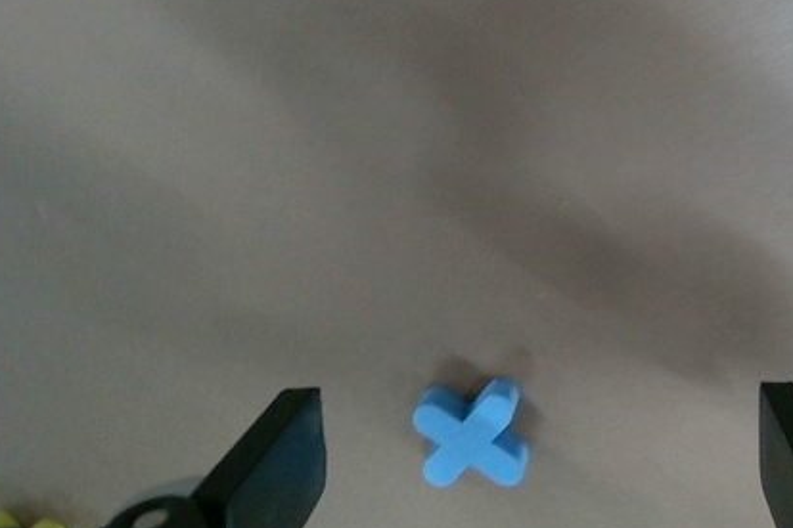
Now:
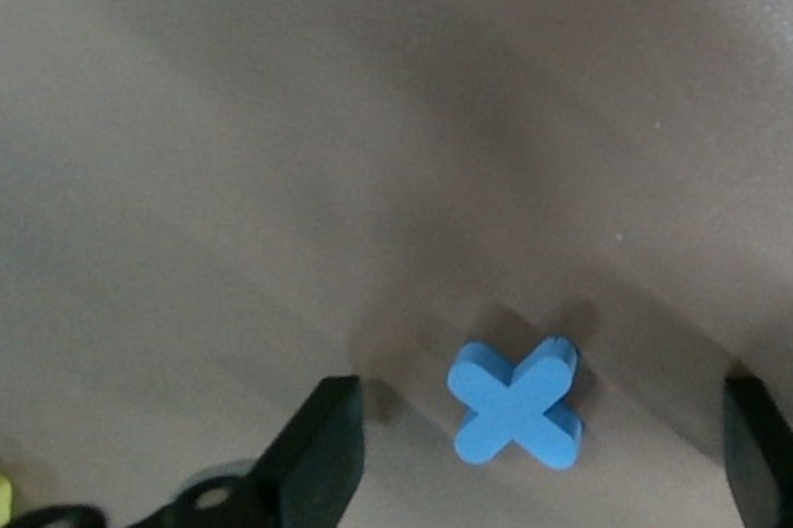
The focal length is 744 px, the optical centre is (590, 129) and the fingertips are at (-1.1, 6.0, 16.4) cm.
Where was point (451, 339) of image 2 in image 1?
[415, 385]
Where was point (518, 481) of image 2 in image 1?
[478, 498]
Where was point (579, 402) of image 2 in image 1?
[524, 428]
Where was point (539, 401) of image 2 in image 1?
[488, 432]
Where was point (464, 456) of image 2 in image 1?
[432, 480]
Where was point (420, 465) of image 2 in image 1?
[398, 490]
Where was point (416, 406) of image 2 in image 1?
[391, 441]
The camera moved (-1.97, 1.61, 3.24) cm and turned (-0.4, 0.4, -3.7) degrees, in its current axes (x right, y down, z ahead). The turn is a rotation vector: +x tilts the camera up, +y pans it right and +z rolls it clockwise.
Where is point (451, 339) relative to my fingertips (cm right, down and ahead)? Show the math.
Match in image 1: (415, 385)
Lens distortion: small
Corrected for the turn = (415, 385) rotated by (0.4, -0.4, 3.7) degrees = (394, 368)
Parallax in x = 394 - 451 = -57 px
Pixels from centre = 394 - 590 = -196 px
Depth = (focal length · move right - pixels from centre · move ahead) / parallax = (744 · (-1.97) - (-196) · 3.24) / (-57) = (-1465.68 - (-635.04)) / (-57) = -830.64 / (-57) = 14.6 cm
Right of the camera = (x - centre x) · depth / focal length = (451 - 590) · 14.6 / 744 = -2.7 cm
Down from the camera = (y - centre y) · depth / focal length = (339 - 129) · 14.6 / 744 = 4.1 cm
Offset = (right, down, depth) - fingertips = (-2.7, 4.1, 14.6) - (-1.1, 6.0, 16.4) = (-1.6, -1.9, -1.8) cm
Between the fingers? no
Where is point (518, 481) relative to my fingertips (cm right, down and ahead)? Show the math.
Match in image 1: (478, 498)
Lens distortion: small
Corrected for the turn = (478, 498) rotated by (0.4, -0.4, 3.7) degrees = (450, 484)
Parallax in x = 450 - 518 = -68 px
Pixels from centre = 450 - 590 = -140 px
Depth = (focal length · move right - pixels from centre · move ahead) / parallax = (744 · (-1.97) - (-140) · 3.24) / (-68) = (-1465.68 - (-453.6)) / (-68) = -1012.08 / (-68) = 14.9 cm
Right of the camera = (x - centre x) · depth / focal length = (518 - 590) · 14.9 / 744 = -1.4 cm
Down from the camera = (y - centre y) · depth / focal length = (481 - 129) · 14.9 / 744 = 7.0 cm
Offset = (right, down, depth) - fingertips = (-1.4, 7.0, 14.9) - (-1.1, 6.0, 16.4) = (-0.3, 1.0, -1.5) cm
Between the fingers? maybe
